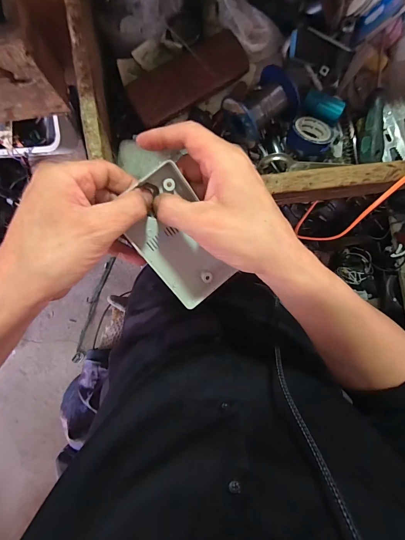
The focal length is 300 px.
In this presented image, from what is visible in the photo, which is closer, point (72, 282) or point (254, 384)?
point (72, 282)

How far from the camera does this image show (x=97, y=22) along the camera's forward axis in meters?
0.328

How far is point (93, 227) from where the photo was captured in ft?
0.665

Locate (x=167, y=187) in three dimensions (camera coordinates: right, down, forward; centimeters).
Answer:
(-2.8, -6.6, 24.3)

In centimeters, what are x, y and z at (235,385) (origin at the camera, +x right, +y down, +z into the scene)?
(3.4, 12.0, 31.3)

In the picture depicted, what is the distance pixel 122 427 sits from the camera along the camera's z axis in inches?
11.11

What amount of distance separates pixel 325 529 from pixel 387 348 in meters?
0.149

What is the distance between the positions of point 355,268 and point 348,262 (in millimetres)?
26

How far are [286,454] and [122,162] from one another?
1.065 ft

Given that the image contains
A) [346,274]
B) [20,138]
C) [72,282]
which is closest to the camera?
[72,282]

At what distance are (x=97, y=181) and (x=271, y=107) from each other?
0.228m

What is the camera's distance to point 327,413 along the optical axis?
0.286 m

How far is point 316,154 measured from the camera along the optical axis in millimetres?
371

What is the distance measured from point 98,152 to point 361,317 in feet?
0.912

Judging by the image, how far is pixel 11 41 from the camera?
10.21 inches

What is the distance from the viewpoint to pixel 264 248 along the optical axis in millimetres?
214

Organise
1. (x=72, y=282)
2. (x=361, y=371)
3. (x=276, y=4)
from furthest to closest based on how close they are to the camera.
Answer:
(x=276, y=4) → (x=361, y=371) → (x=72, y=282)

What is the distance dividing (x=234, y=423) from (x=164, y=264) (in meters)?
0.156

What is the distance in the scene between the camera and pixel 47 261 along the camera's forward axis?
189mm

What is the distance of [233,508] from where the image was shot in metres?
0.199

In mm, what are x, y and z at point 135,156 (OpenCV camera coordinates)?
(-74, -126, 335)

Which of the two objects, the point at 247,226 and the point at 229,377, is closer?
the point at 247,226

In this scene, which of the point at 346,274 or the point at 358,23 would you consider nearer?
the point at 358,23
